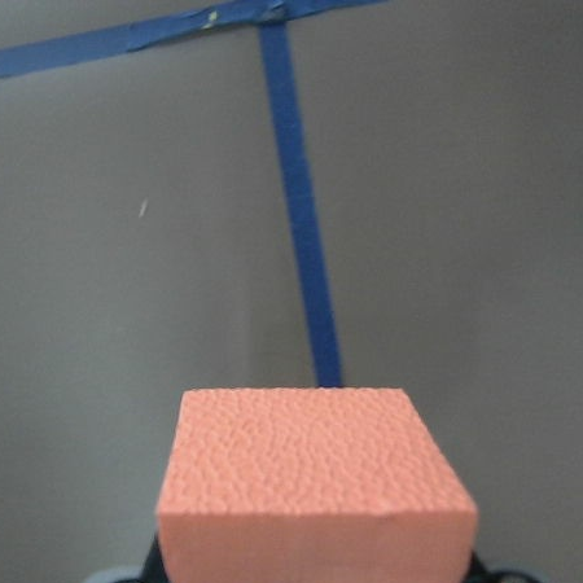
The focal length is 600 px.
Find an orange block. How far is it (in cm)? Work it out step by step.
Position in the image: (314, 504)
Edges: (158, 505), (474, 505)
Apparent size = 474 - 158 = 316 px
Real size ≈ 6.1 cm
Distance from the camera = focal length · real size / apparent size = 600 · 6.1 / 316 = 11.6 cm
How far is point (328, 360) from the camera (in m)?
0.217
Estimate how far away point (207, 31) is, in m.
0.209
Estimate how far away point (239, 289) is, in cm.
21.7
